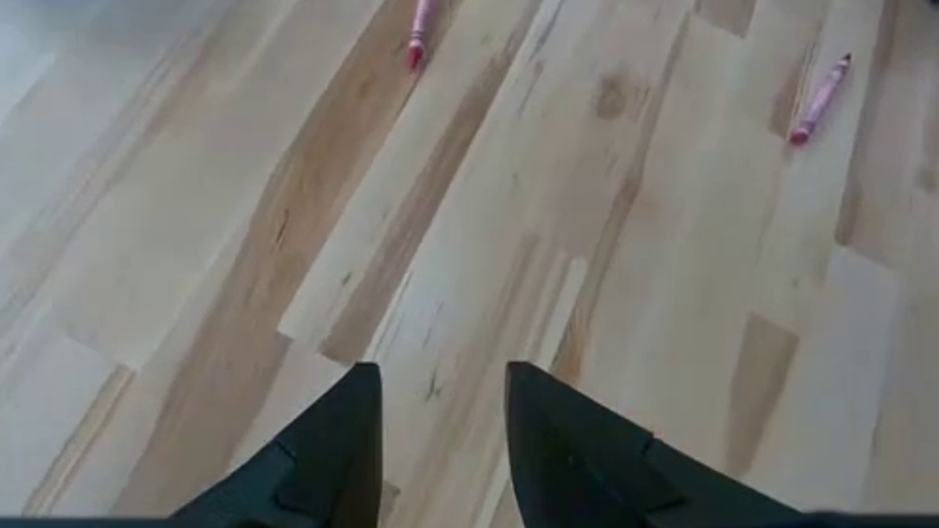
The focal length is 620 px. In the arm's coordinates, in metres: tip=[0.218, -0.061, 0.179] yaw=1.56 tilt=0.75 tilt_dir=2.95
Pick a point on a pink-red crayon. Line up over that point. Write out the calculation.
Pink-red crayon: pixel (832, 83)
Spot straight below the gripper: (349, 481)
Offset right in the image: about 0.318 m
Offset up in the image: about 0.254 m
Image right, in the arm's axes = (cos(yaw), sin(yaw)) = (cos(1.56), sin(1.56)) = (0.011, 1.000)
Image up, in the arm's axes = (-sin(yaw), cos(yaw)) = (-1.000, 0.011)
Move = offset right * image right + offset up * image up = 0.318 * (0.011, 1.000) + 0.254 * (-1.000, 0.011) = (-0.251, 0.321) m
Goal = tip + move = (0.218, -0.061) + (-0.251, 0.321) = (-0.033, 0.260) m
Length of the move = sqrt((-0.251)^2 + 0.321^2) = 0.407 m
Lined up already (within 0.02 m)? 0.407 >= 0.02, so no
